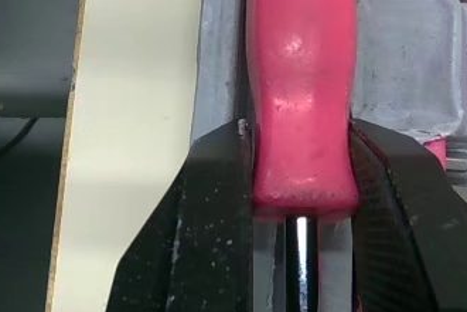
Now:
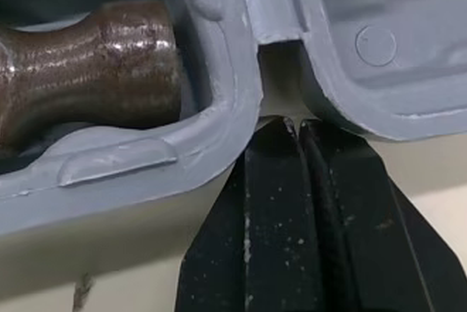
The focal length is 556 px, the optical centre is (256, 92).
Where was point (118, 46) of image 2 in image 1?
out of view
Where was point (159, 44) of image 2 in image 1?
out of view
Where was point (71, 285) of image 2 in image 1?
out of view
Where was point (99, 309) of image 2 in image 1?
out of view
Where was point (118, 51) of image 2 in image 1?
out of view
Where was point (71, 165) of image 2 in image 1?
out of view
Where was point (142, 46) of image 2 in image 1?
out of view
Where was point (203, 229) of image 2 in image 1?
on the gripper
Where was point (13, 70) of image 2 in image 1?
out of view
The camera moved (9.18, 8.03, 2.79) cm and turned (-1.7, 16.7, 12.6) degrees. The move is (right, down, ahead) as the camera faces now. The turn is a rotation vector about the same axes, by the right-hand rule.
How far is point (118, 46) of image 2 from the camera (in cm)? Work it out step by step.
Match in image 1: out of view, so can't triangulate
Depth by eye: about 8.0 cm
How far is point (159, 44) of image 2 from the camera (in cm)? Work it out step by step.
Match in image 1: out of view, so can't triangulate
Depth by eye: about 8.1 cm
